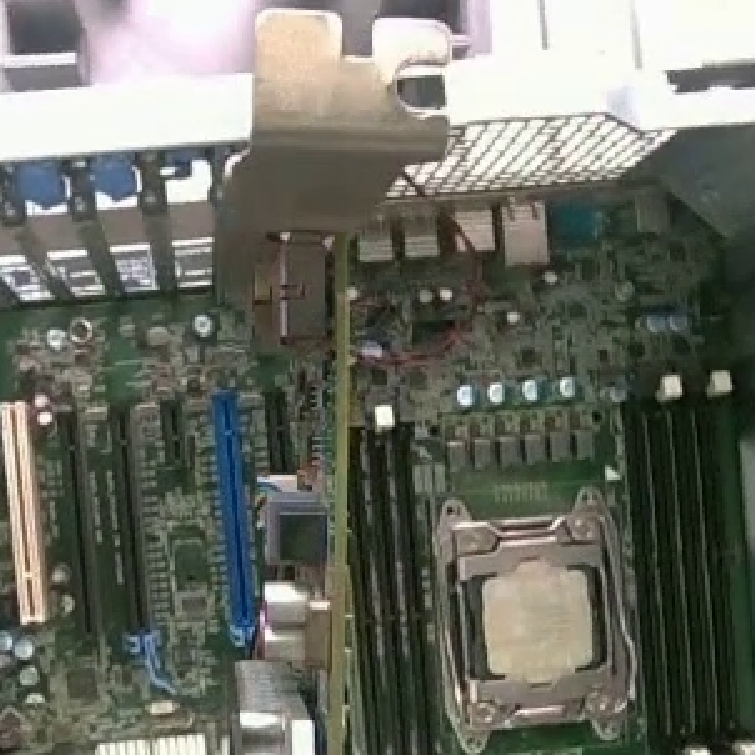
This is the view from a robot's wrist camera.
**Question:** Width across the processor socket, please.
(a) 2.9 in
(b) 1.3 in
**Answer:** (a) 2.9 in

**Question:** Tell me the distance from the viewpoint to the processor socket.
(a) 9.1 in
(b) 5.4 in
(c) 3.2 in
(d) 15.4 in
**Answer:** (d) 15.4 in

